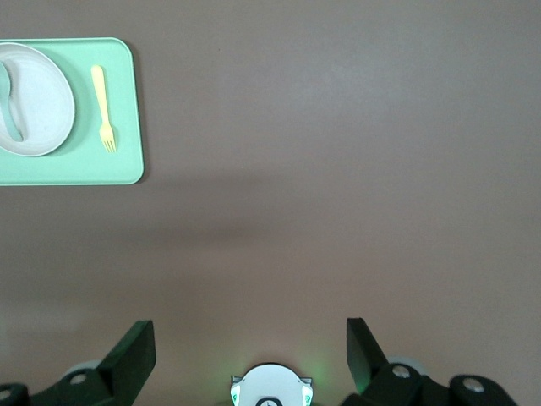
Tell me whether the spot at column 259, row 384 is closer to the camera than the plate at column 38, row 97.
nope

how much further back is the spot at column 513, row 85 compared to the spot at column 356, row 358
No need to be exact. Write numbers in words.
four hundred forty-four millimetres

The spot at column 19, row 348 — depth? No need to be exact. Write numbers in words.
seven hundred fifty-nine millimetres

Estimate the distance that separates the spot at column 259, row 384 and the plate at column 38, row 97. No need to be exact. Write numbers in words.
seven hundred twenty-six millimetres

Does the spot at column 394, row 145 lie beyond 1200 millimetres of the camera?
nope

